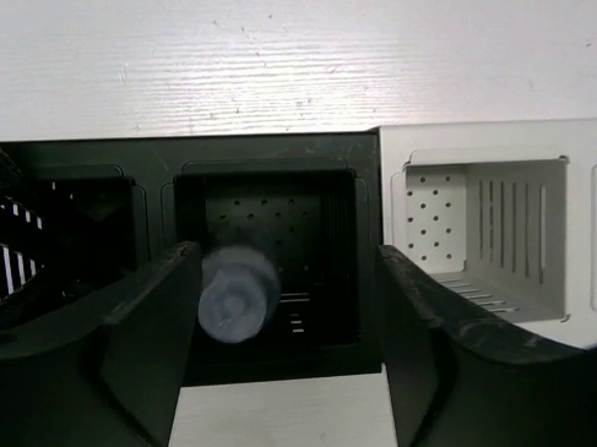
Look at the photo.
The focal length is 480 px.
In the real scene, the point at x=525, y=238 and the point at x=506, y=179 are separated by 35 mm, point to point.
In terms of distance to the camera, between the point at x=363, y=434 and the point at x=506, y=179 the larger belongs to the point at x=363, y=434.
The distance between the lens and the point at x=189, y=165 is 197 mm.
